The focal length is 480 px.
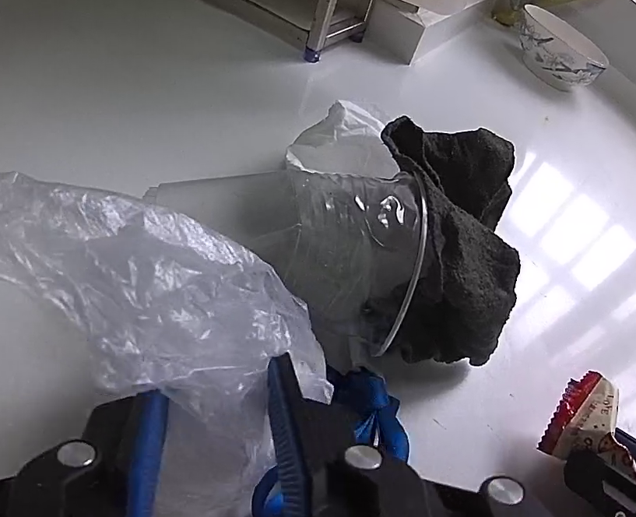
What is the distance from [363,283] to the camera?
15.6 cm

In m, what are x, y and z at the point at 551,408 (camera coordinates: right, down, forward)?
(0.123, 0.075, 0.217)

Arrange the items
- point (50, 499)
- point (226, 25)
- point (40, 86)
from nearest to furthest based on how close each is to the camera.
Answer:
1. point (50, 499)
2. point (40, 86)
3. point (226, 25)

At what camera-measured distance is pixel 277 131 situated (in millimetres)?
274

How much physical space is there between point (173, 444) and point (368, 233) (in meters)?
0.085

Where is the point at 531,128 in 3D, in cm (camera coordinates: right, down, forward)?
(19.5, -11.1, 38.5)

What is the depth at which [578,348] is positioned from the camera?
0.810 feet

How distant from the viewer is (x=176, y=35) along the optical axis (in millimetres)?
314

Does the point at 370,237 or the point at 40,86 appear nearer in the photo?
the point at 370,237

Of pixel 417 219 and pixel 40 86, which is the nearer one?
pixel 417 219

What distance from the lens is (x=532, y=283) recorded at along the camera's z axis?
0.265 m

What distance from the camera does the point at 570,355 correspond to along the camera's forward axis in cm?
24.2

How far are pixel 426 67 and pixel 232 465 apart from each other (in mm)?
375

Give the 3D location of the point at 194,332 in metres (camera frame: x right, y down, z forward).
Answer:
(-0.026, 0.016, 0.097)

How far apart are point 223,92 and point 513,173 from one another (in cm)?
21.4

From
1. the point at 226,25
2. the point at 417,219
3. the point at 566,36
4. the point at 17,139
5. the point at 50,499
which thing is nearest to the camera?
the point at 50,499

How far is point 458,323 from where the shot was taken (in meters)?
0.176

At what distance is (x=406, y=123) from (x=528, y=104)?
0.313 meters

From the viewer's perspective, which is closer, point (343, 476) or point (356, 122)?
point (343, 476)

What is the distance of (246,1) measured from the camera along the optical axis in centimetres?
33.6

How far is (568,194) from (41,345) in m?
0.367

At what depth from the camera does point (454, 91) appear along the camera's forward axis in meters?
0.377

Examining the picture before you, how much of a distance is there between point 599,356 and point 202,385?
0.253 meters
